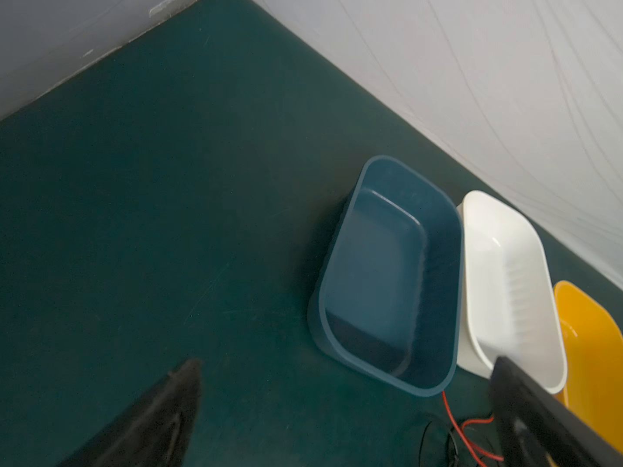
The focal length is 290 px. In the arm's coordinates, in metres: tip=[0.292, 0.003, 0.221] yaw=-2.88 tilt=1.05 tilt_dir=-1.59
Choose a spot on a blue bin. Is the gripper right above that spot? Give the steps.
Blue bin: pixel (384, 304)
Where the gripper would land: (231, 388)
Offset right in the image ~ 0.167 m
Offset up in the image ~ 0.084 m
Image right, in the arm's axes = (cos(yaw), sin(yaw)) = (cos(-2.88), sin(-2.88)) = (-0.966, -0.259)
Image up, in the arm's axes = (-sin(yaw), cos(yaw)) = (0.259, -0.966)
Move = offset right * image right + offset up * image up = 0.167 * (-0.966, -0.259) + 0.084 * (0.259, -0.966) = (-0.140, -0.124) m
New position = tip + move = (0.292, 0.003) + (-0.140, -0.124) = (0.152, -0.121) m
Distance to move = sqrt((-0.140)**2 + (-0.124)**2) = 0.187 m
Lined up (within 0.02 m)? 0.187 >= 0.02, so no
